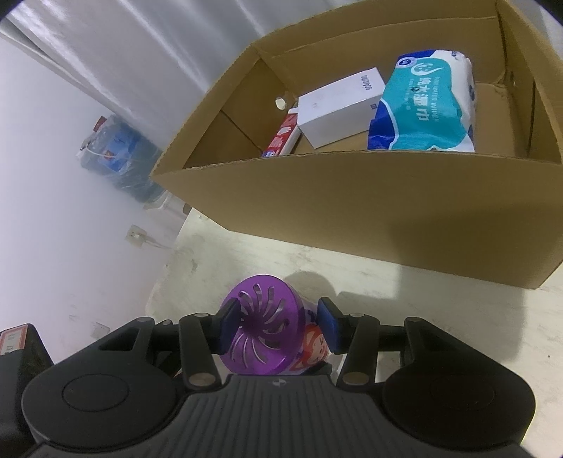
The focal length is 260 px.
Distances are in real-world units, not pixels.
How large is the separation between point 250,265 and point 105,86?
2.519ft

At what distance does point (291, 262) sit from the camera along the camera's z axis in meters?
0.222

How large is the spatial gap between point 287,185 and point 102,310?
1296 millimetres

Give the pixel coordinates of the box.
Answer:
(352,218)

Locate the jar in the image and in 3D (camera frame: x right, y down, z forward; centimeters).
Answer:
(267,335), at (-0.7, 4.8, 13.0)

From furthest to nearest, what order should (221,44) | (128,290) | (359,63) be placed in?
(128,290)
(221,44)
(359,63)

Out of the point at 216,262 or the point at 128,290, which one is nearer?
the point at 216,262

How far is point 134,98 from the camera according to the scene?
1.896 feet

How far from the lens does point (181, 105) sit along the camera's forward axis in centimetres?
55.0

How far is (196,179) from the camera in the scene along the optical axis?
17.8cm

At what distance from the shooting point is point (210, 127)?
0.251 meters

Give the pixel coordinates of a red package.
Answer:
(281,135)

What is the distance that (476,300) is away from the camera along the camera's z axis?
0.125m

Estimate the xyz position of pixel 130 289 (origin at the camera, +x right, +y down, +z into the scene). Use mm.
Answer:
(-742, 232, 1129)

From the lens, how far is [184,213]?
1.068 meters

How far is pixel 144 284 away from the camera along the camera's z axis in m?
1.183

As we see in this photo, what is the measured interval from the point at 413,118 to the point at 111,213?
119.7 cm

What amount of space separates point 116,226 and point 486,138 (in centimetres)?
126.7

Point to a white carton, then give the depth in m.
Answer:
[337,105], 0.220 m

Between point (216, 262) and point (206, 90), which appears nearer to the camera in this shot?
point (216, 262)

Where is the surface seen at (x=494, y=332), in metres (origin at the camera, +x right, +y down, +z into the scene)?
(0.125, 0.053, 0.109)
